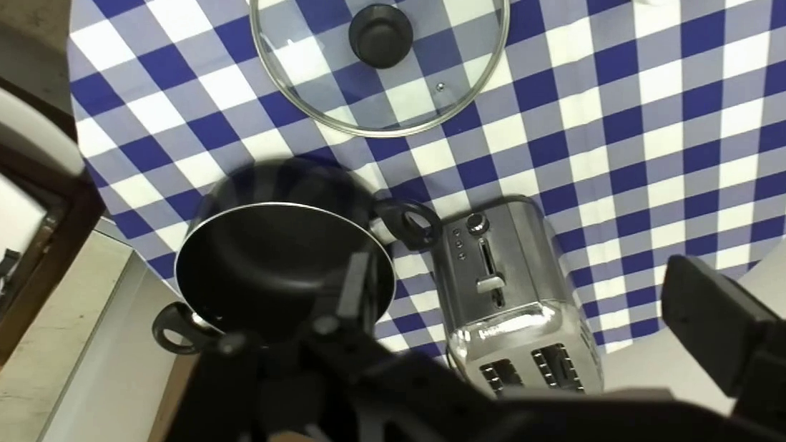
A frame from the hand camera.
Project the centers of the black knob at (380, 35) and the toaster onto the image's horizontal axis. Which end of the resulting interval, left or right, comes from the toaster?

Right

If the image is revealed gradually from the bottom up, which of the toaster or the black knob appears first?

The toaster

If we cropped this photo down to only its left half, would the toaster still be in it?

No

